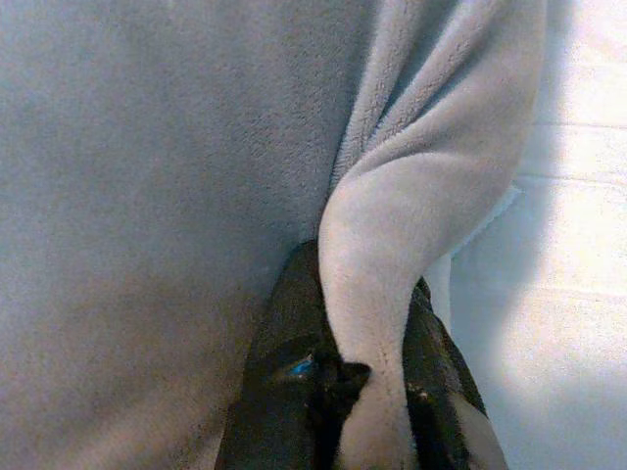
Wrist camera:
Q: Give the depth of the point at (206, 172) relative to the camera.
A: 3.2 in
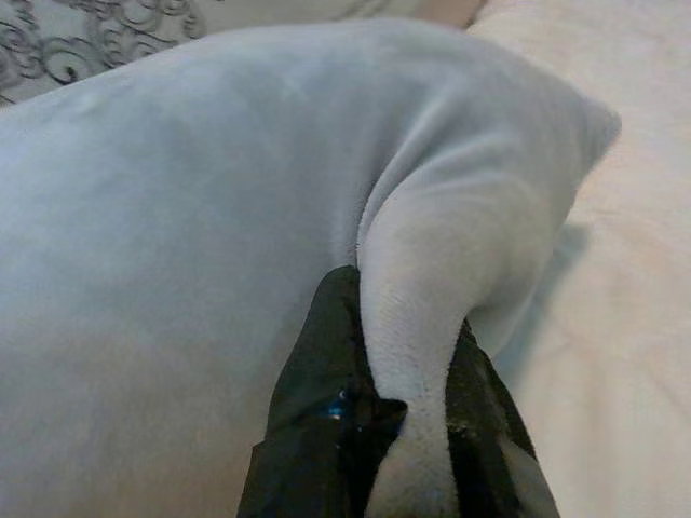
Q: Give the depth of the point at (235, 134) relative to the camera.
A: 4.3 in
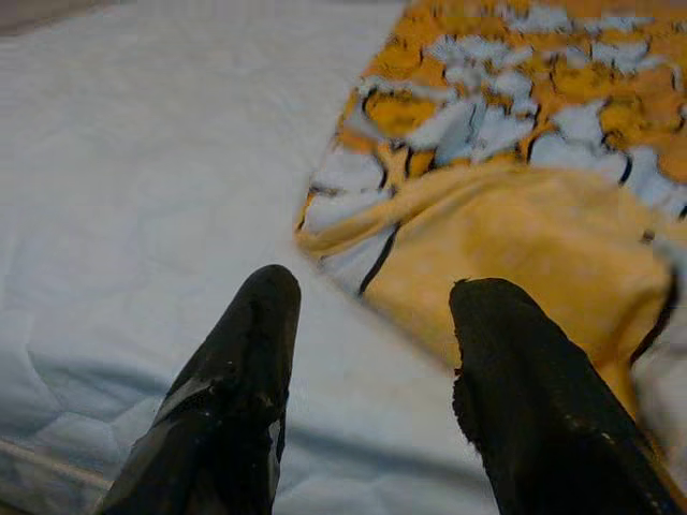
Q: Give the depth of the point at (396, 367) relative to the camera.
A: 11.0 in
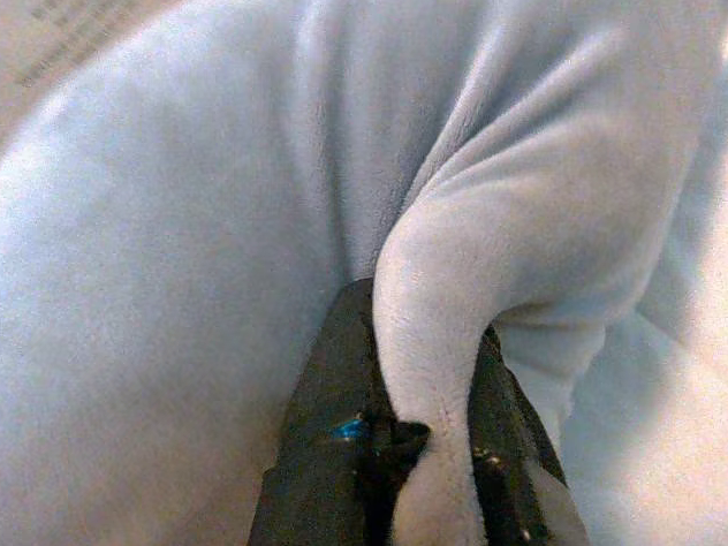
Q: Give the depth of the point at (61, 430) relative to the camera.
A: 2.7 in
